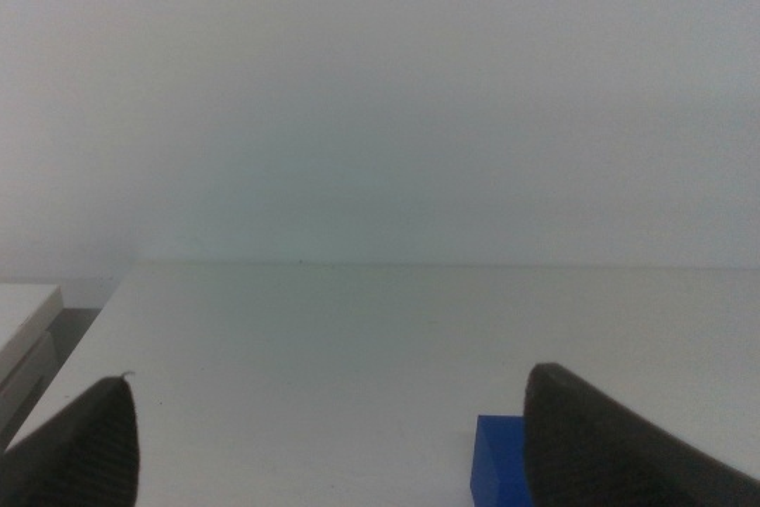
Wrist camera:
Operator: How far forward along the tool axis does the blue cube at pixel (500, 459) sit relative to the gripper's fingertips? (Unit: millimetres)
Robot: 168mm
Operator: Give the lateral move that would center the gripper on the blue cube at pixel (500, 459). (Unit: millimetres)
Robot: right by 94mm
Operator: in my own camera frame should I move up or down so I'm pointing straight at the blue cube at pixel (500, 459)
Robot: down
